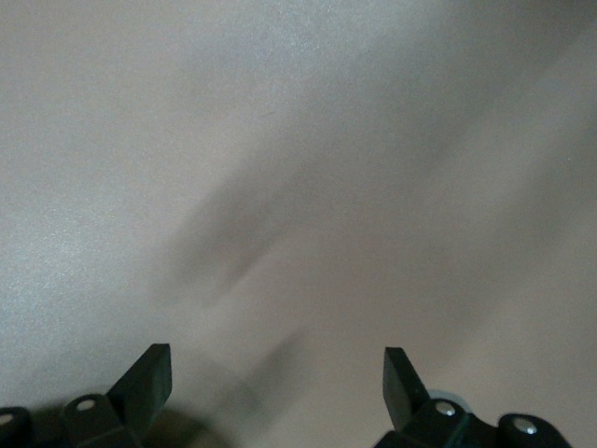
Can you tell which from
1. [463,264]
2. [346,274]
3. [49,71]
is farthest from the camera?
[463,264]

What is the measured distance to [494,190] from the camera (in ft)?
0.81

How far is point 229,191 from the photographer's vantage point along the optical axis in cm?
20.2

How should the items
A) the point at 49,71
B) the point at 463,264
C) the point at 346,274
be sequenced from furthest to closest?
the point at 463,264 → the point at 346,274 → the point at 49,71

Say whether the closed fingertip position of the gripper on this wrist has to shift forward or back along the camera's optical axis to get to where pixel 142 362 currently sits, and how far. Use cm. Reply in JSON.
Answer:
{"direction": "back", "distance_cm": 3.3}

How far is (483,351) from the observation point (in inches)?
10.52

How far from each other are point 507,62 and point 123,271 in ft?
0.88

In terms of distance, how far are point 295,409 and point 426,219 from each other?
15.1cm

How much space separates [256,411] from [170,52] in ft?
0.70

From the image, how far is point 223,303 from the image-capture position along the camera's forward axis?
21.1 centimetres

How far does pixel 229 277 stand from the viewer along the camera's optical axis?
21.0 centimetres

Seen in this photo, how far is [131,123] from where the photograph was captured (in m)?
0.18

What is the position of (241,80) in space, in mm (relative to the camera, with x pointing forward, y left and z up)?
(193, 32, 79)

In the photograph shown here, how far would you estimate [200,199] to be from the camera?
198mm

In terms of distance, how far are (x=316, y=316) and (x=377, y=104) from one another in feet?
0.44

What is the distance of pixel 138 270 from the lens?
0.20 meters

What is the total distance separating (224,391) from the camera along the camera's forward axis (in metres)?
0.22

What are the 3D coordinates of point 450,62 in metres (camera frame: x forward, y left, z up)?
(0.222, -0.092, 0.103)

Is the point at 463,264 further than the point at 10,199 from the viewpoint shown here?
Yes

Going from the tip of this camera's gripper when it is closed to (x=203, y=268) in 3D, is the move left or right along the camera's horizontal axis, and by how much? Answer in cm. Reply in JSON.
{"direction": "left", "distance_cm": 4.5}

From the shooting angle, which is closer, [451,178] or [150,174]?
[150,174]

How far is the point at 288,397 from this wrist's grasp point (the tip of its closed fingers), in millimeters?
83

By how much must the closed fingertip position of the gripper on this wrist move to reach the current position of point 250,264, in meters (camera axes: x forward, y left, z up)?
(0.047, 0.019, 0.041)

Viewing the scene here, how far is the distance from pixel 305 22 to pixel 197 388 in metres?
0.22

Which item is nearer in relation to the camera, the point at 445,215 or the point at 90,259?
the point at 90,259

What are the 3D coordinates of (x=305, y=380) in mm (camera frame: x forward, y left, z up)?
(234, -3, -99)

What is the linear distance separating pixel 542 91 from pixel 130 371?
29.0cm
